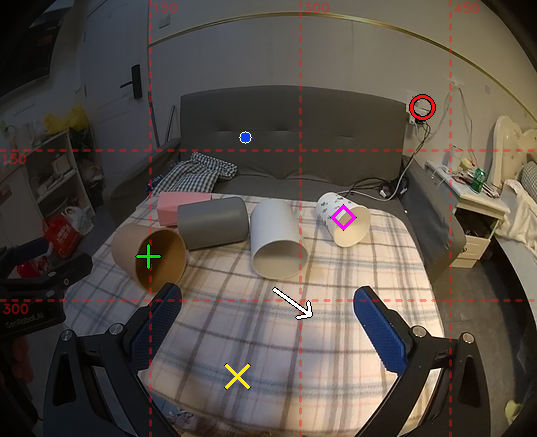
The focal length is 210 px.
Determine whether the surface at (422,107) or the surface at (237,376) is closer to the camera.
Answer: the surface at (237,376)
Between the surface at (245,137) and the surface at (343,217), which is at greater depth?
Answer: the surface at (245,137)
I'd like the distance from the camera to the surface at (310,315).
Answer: about 8.8 inches
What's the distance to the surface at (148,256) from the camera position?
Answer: about 11.5 inches
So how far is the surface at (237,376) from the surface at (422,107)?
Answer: about 48.6 inches
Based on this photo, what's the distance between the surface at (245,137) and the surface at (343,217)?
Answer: about 31.3 inches
